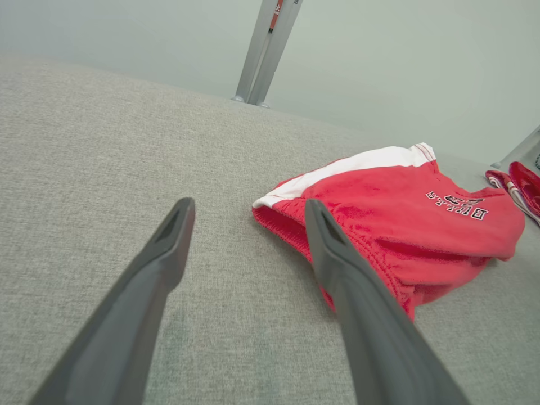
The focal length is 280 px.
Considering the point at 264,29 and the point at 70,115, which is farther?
the point at 264,29

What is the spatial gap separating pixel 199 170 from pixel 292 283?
0.395 feet

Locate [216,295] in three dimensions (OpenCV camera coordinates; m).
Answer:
(-0.033, 0.057, 0.167)

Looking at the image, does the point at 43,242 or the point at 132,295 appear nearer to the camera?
the point at 132,295

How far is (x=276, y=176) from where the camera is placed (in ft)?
0.874

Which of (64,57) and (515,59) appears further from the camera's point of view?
(515,59)

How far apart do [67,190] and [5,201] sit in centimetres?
3.6

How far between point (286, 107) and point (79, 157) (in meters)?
0.615

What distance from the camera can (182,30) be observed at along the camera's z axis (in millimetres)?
551

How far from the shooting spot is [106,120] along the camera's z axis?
0.781 feet

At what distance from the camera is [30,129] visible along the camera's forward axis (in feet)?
0.649

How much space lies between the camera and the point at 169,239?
8.1cm

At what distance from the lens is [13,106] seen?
21.0cm

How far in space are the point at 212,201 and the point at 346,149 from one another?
8.84 inches

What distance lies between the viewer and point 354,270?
82 mm

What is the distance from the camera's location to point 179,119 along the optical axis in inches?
11.12

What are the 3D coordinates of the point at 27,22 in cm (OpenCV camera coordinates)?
(-48.9, -36.6, 46.8)

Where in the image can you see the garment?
(413, 225)
